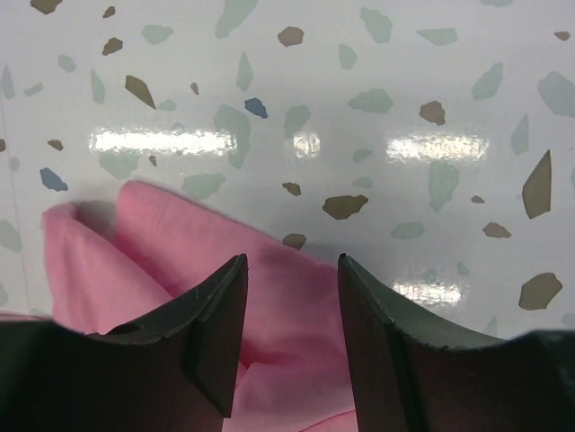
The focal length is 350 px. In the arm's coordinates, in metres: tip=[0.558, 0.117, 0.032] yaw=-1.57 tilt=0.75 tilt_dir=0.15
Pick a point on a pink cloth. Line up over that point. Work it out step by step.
Pink cloth: pixel (171, 243)
Spot straight below the gripper: (295, 257)
Gap right in the image ~ -0.060 m
Gap up in the image ~ 0.005 m
Image right, in the arm's axes = (cos(yaw), sin(yaw)) = (cos(-1.57), sin(-1.57)) = (0.001, -1.000)
Image up, in the arm's axes = (-sin(yaw), cos(yaw)) = (1.000, 0.001)
Move = gap right * image right + gap up * image up = -0.060 * (0.001, -1.000) + 0.005 * (1.000, 0.001) = (0.005, 0.060) m
Target = tip + move = (0.558, 0.117) + (0.005, 0.060) = (0.563, 0.177) m
Distance to move = sqrt(0.005**2 + 0.060**2) = 0.060 m
Lined up already (within 0.02 m)? 0.060 >= 0.02, so no
